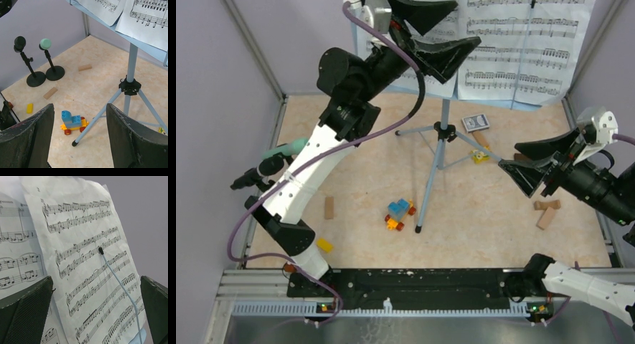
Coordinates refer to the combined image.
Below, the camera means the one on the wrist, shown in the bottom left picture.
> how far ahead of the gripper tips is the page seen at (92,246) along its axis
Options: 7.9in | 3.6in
3.6in
